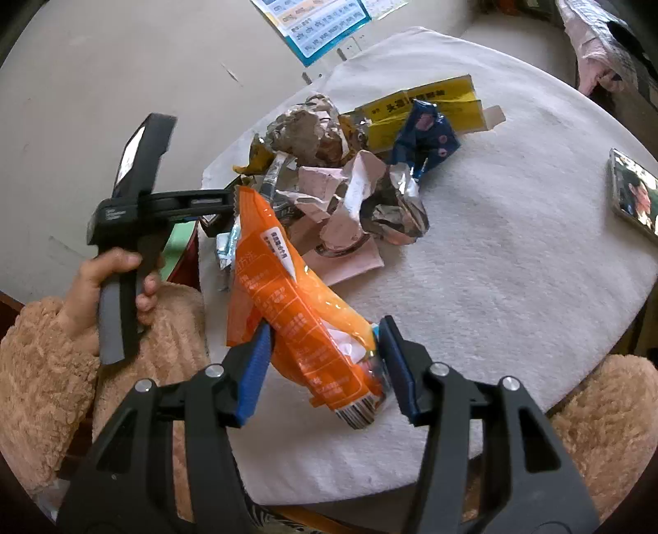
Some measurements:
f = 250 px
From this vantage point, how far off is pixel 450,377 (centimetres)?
6.9
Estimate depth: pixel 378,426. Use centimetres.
13.9
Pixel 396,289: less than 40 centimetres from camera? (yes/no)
yes
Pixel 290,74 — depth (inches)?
22.9
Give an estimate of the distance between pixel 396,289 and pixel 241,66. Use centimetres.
66.0
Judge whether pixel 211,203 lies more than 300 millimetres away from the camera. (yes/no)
no
